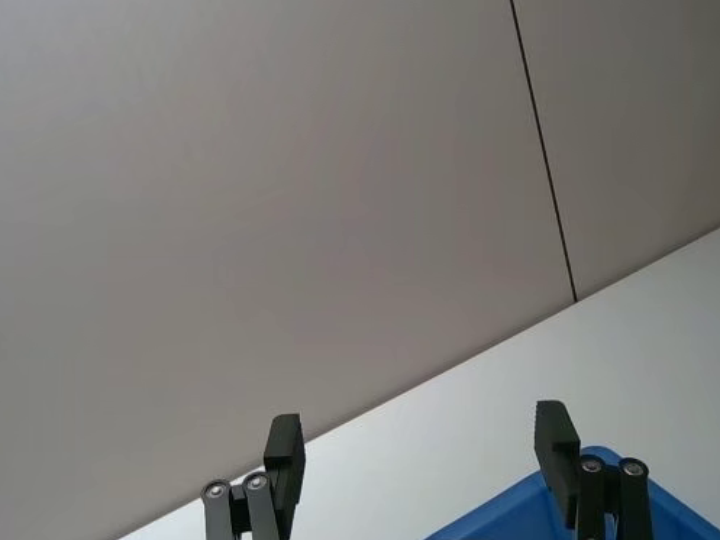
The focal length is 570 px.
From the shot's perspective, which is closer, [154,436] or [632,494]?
[632,494]

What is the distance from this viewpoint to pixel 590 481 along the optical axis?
150 millimetres

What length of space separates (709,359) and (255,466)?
1.464 ft

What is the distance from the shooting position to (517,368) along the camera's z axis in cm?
59.0

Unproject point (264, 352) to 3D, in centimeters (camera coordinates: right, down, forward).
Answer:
(-9.2, 7.9, 56.5)

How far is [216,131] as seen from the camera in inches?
19.75

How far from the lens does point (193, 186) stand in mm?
506

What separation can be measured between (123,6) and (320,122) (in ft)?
0.61

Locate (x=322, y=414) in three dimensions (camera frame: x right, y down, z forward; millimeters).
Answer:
(-38, 148, 601)

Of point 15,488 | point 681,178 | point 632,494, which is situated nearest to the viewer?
point 632,494

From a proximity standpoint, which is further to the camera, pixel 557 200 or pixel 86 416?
pixel 557 200

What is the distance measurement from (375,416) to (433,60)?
36.4cm

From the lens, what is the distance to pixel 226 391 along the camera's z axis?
56.0 cm

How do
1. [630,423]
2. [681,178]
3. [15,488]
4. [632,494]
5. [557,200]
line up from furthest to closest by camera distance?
[681,178], [557,200], [15,488], [630,423], [632,494]

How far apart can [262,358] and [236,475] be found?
122 mm

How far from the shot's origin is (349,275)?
57.8cm

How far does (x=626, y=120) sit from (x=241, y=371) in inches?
20.38

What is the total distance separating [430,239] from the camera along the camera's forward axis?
60.0 cm

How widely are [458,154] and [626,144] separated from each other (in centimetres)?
23.0

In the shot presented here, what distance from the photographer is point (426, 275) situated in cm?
60.9

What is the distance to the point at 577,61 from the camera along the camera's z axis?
24.07 inches

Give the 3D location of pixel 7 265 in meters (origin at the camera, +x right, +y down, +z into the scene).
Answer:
(-0.283, -0.004, 0.471)

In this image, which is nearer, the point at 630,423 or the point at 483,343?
the point at 630,423
